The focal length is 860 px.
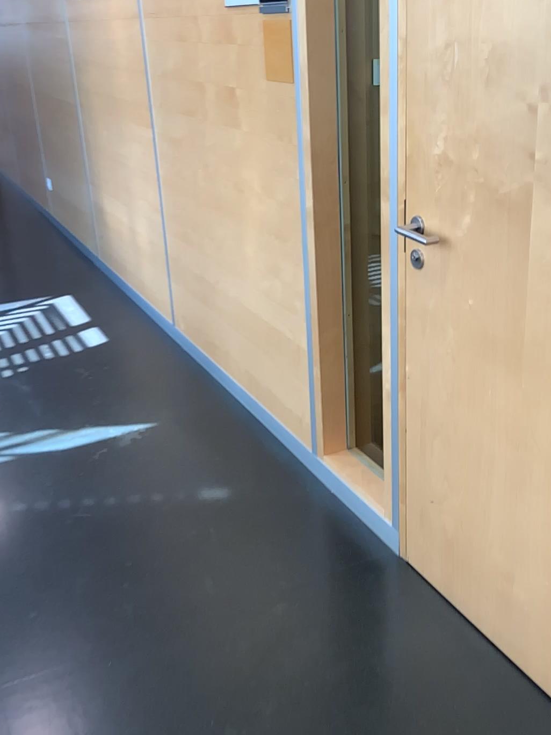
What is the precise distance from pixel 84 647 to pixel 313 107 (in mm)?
1676

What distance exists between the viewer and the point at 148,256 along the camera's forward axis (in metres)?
4.59

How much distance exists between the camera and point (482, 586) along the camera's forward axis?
2.23m

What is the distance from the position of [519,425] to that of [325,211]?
1.06 meters

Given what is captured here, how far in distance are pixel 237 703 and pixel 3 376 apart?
248cm

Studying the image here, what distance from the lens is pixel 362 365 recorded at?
3058 millimetres

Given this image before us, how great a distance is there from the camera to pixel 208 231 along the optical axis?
11.8 feet

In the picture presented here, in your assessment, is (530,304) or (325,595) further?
(325,595)

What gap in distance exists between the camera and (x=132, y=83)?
14.0 feet

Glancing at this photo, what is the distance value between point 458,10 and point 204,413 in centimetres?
215

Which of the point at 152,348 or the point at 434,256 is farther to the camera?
the point at 152,348

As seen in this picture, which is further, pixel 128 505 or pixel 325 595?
pixel 128 505

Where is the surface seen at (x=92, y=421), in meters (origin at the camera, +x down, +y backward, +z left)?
(0.22, -3.59, 0.75)

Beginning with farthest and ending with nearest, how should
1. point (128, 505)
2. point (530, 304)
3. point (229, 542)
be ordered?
point (128, 505)
point (229, 542)
point (530, 304)

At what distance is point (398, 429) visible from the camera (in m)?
2.43

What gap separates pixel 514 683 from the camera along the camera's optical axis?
211cm

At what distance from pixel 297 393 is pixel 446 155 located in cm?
134

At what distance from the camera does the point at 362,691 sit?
6.91ft

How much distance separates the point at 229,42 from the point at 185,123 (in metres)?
0.64

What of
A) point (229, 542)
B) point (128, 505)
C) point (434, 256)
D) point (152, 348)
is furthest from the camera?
point (152, 348)

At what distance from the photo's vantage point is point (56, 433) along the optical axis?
3.50 m

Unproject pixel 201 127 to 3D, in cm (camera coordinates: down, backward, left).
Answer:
(-96, -344, 30)

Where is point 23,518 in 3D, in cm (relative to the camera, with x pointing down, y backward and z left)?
(50, -292, 84)
